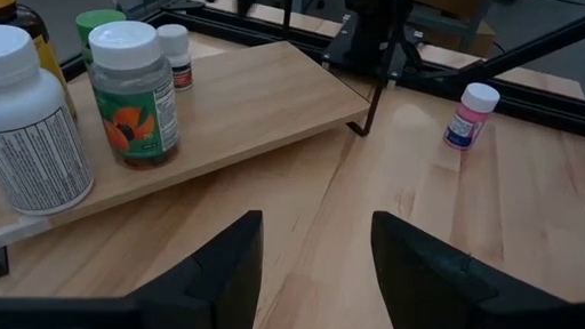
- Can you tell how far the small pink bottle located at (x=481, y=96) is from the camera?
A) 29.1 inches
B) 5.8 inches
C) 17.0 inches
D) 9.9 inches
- C) 17.0 inches
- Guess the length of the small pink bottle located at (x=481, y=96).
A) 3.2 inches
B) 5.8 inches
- A) 3.2 inches
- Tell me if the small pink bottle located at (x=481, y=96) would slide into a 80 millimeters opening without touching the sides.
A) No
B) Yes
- B) Yes
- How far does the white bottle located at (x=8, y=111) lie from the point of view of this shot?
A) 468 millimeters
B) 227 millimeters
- B) 227 millimeters
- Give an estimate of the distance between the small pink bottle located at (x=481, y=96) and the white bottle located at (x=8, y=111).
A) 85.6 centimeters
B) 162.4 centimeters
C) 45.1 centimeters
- C) 45.1 centimeters
